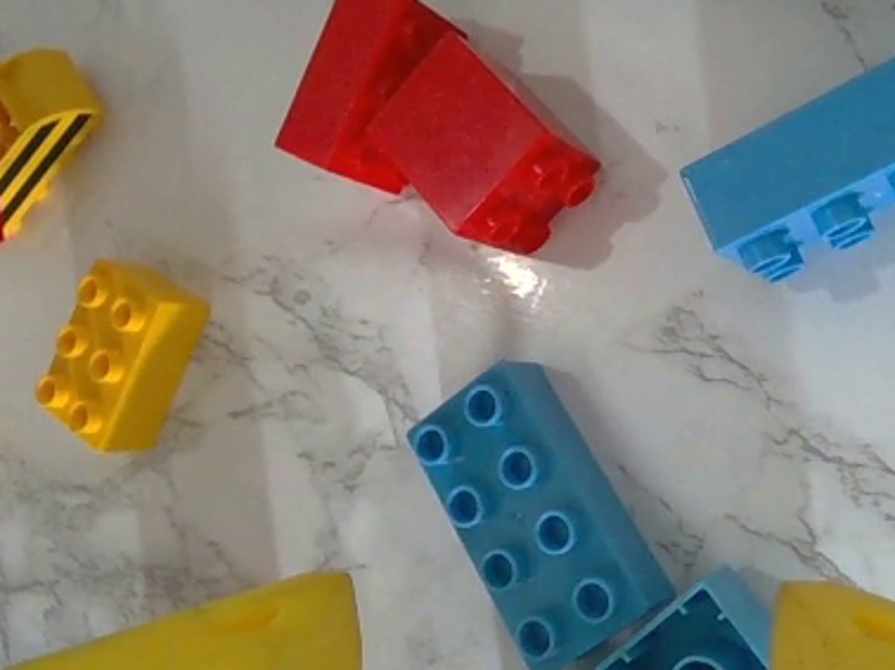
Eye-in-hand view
With respect to the picture, does the blue studded lego seen at (557, 552) head down or up to reach the yellow lego seen at (126, 342)? Up.
Is the width of the yellow lego seen at (126, 342) over 1.7 centimetres? (yes/no) Yes.
Does the blue studded lego seen at (557, 552) span less than 8 centimetres in width? (yes/no) Yes.
Tell me whether the blue studded lego seen at (557, 552) is left or right of the yellow lego seen at (126, 342) in the image. Right.
